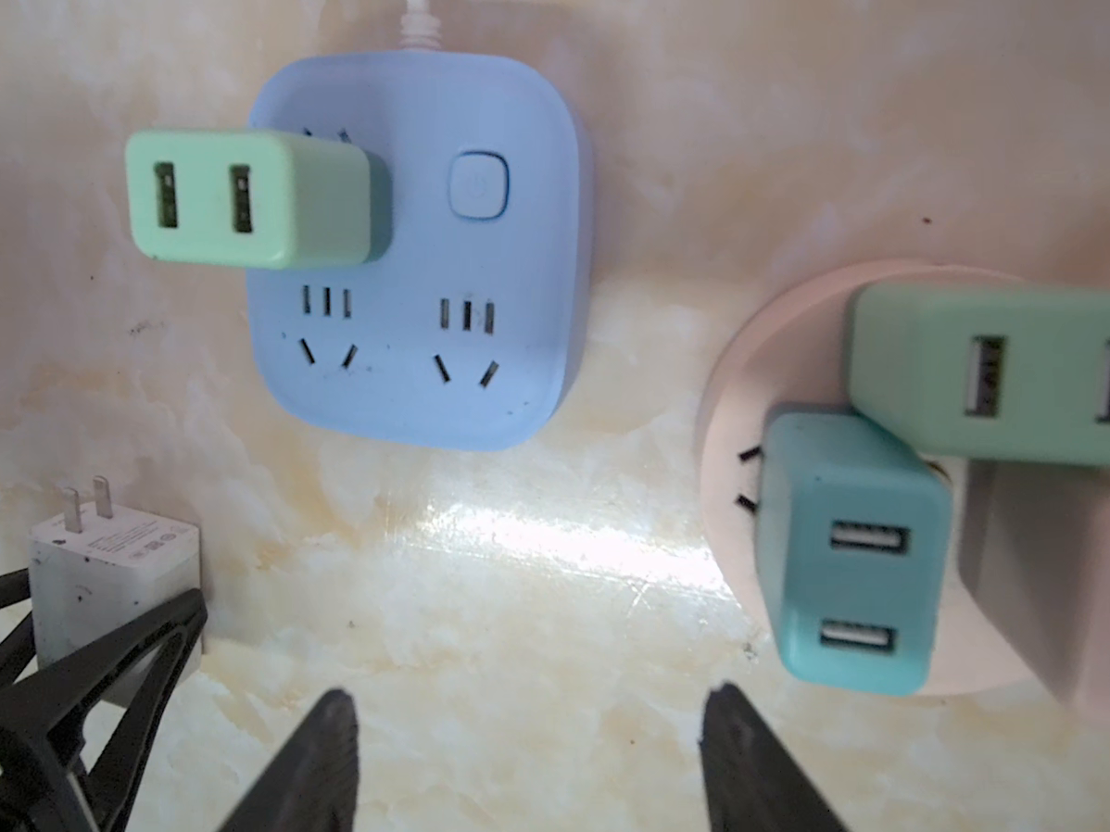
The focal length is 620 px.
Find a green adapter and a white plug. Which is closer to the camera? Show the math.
Green adapter: at (990, 371), depth ≈ 10.1 cm
White plug: at (114, 560), depth ≈ 21.7 cm
Depths: 10.1 < 21.7
Closer to the camera: green adapter
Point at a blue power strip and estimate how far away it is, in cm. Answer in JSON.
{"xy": [422, 347], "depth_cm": 17.1}
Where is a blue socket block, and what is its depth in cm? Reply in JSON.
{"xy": [855, 505], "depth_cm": 10.8}
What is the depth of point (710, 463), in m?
0.16
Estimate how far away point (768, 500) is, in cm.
13.7
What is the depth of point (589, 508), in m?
0.20
